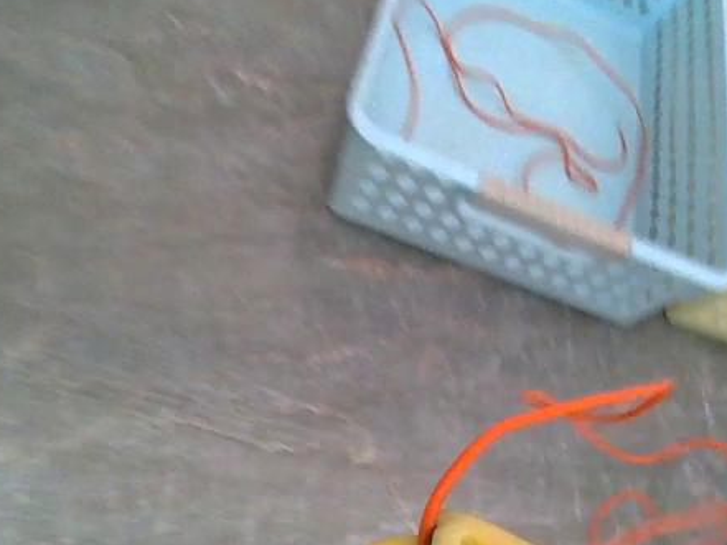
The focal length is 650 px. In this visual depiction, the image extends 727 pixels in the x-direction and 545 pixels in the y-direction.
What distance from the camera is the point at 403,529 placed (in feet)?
0.962

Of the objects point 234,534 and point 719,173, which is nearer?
point 234,534

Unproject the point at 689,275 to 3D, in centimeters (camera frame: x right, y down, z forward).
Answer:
(15.7, 0.1, 29.9)

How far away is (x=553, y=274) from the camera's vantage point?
34.7 centimetres

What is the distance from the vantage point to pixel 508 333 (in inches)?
14.02

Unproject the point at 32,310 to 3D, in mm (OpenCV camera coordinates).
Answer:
(-144, 17, 294)

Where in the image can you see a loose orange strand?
[643, 157]

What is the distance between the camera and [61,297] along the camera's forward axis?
30.0 centimetres

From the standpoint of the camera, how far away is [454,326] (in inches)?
13.70

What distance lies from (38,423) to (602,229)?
25.9cm

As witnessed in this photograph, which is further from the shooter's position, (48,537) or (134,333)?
(134,333)

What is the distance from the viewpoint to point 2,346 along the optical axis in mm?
284

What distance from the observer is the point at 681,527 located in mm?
331

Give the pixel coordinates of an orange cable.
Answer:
(500, 430)

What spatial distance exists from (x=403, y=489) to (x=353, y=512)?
0.027 m

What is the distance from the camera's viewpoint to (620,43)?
0.494 metres

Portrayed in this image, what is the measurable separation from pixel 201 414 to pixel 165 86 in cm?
18.2

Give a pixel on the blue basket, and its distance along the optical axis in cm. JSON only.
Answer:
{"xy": [459, 221], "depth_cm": 32.3}

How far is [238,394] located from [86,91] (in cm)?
17.8

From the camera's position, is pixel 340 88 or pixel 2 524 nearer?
pixel 2 524
